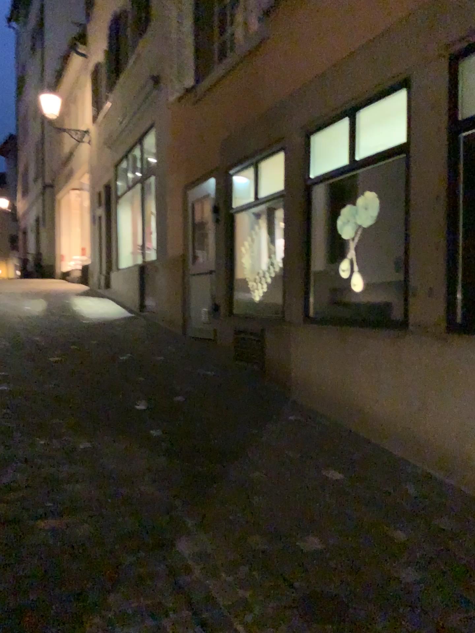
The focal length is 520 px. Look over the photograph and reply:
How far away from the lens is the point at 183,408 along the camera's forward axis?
4.07 meters

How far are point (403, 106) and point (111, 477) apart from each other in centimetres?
289

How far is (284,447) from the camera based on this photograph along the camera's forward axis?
11.1 feet

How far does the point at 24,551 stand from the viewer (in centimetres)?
210

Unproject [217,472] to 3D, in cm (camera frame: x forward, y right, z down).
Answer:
(299, -11, 93)

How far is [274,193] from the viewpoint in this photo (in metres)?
4.80

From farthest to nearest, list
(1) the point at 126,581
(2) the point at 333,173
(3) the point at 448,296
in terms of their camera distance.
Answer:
1. (2) the point at 333,173
2. (3) the point at 448,296
3. (1) the point at 126,581

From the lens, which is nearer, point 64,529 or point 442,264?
point 64,529

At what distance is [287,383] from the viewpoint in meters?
4.56

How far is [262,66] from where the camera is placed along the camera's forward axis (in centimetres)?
480

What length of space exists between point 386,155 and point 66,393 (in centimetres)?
302

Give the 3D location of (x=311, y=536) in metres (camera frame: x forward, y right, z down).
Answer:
(2.36, 0.34, 1.03)

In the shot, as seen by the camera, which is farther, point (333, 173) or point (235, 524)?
point (333, 173)

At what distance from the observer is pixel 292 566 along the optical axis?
2137mm

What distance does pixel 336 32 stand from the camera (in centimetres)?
392

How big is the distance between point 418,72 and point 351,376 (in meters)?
2.02

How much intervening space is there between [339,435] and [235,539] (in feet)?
4.83

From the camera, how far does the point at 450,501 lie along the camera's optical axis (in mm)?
2682

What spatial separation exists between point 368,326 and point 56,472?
2173 millimetres

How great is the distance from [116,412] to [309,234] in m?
2.14

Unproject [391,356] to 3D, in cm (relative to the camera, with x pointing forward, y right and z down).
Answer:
(336, 99, 30)

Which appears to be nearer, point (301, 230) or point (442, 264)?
point (442, 264)

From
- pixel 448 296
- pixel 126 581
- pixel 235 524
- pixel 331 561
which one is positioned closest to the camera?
pixel 126 581
